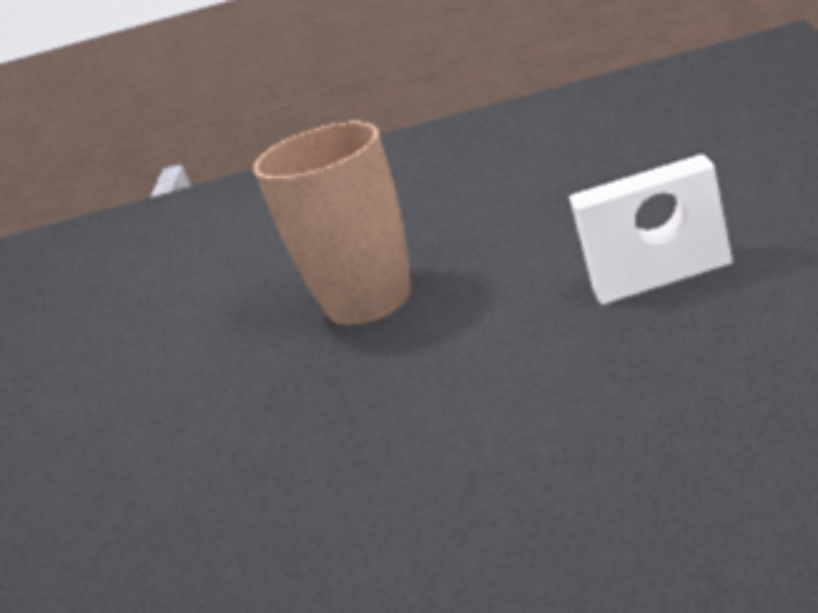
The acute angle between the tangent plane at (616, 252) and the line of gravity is 0 degrees.
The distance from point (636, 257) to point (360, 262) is 17.4 cm.
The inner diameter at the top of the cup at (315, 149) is 7.7 cm.
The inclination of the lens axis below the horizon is 27 degrees.
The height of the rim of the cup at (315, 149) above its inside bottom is 11.0 cm.
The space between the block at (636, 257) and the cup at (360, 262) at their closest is 12.1 cm.
